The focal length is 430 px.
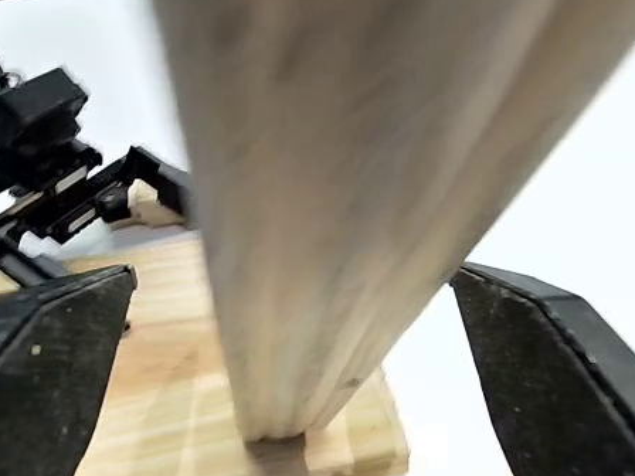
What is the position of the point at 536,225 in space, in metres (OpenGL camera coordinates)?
(0.138, 0.007, -0.290)

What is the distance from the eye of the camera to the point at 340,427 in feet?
0.586

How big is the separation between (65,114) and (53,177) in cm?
3.7

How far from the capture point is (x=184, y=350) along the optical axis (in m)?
0.203

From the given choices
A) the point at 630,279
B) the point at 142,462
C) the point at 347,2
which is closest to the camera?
the point at 347,2

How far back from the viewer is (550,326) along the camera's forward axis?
0.068 meters

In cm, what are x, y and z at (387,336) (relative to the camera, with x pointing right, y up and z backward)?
(1.7, -2.5, -10.9)

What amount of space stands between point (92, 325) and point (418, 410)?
0.173 metres

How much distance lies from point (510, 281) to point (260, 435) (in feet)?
0.411

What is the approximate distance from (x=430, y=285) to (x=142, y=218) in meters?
0.247

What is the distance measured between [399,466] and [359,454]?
2.1cm

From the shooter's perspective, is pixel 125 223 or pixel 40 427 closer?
pixel 40 427

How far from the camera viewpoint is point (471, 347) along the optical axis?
9.1cm

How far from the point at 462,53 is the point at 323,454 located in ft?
0.539

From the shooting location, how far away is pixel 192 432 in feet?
0.578

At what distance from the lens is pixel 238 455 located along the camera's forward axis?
171mm

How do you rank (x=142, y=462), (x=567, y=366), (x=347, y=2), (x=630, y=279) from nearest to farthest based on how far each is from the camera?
(x=347, y=2) < (x=567, y=366) < (x=142, y=462) < (x=630, y=279)

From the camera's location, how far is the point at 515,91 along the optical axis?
0.054 m

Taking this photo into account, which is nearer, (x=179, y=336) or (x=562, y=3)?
(x=562, y=3)

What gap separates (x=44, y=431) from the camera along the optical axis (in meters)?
0.061

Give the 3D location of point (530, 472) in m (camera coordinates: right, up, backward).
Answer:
(0.034, -0.038, -0.072)

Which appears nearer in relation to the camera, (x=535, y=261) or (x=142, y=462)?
(x=142, y=462)

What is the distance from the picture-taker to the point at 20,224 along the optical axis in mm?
219
